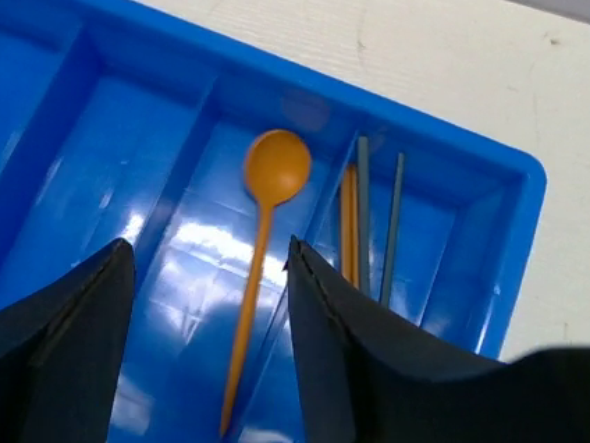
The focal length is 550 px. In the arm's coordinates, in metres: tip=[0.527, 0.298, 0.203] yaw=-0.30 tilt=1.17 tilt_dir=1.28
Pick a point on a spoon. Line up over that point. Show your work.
Spoon: at (277, 162)
Spot straight below the gripper: (224, 304)
Error right in the picture ≈ 0.031 m
Error up in the picture ≈ 0.084 m
Picture right, in the arm's axes = (cos(yaw), sin(yaw)) = (cos(-0.30), sin(-0.30)) = (0.955, -0.296)
Picture up, in the arm's axes = (-sin(yaw), cos(yaw)) = (0.296, 0.955)
Move = error right × picture right + error up × picture up = 0.031 × (0.955, -0.296) + 0.084 × (0.296, 0.955) = (0.054, 0.071) m
Target = tip + move = (0.527, 0.298) + (0.054, 0.071) = (0.581, 0.369) m
Distance to move = √(0.054² + 0.071²) = 0.089 m
Lined up already (within 0.02 m)? 0.089 ≥ 0.02, so no
